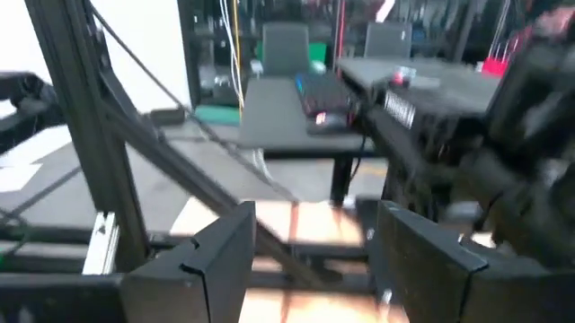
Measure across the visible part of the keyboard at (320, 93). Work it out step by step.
Real span ≈ 14.6 cm
Edges: (299, 95), (351, 92)
Span in pixels = sqrt((351 - 299)^2 + (95 - 92)^2) = 52 px
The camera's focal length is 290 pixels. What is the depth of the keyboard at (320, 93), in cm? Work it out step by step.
Depth = focal length * real span / span in pixels = 290 * 14.6 / 52 = 81.4 cm
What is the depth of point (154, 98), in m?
2.896
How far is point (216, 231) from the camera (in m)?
0.079
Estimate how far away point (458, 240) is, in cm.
7.2
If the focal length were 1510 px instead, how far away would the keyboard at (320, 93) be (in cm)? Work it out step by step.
Depth = focal length * real span / span in pixels = 1510 * 14.6 / 52 = 424.0 cm
